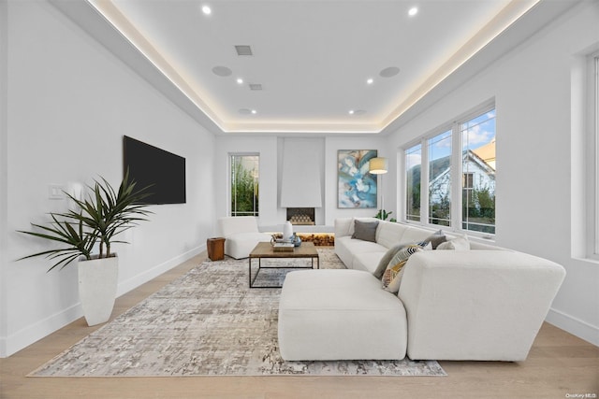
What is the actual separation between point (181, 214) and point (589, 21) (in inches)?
212

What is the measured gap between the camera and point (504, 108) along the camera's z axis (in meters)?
2.77

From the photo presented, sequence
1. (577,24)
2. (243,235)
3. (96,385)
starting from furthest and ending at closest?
(243,235)
(577,24)
(96,385)

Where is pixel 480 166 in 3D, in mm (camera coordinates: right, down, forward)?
(2437, -441, 3314)

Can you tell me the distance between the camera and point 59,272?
2156 mm

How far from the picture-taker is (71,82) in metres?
2.31

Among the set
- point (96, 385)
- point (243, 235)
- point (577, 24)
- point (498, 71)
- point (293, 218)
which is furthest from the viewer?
point (293, 218)

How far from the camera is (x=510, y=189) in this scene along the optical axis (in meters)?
2.69

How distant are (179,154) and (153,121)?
83 cm

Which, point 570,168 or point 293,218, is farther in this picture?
point 293,218

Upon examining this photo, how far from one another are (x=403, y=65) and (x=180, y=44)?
2.91 m

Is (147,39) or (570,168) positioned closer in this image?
(570,168)

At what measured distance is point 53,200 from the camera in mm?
2129

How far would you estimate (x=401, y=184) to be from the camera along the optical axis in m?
5.61

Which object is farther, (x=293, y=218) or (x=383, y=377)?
(x=293, y=218)

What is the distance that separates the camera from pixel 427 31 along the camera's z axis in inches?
106

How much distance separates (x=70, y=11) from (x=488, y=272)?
12.7ft

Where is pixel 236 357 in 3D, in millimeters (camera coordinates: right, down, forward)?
(-446, 1117, 1739)

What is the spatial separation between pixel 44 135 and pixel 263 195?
4.37 metres

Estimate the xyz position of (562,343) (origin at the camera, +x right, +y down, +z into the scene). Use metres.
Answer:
(2.07, 1.13, 1.93)

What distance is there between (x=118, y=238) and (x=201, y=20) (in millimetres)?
2584

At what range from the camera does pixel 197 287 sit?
10.2 feet

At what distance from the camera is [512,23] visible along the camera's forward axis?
7.63ft
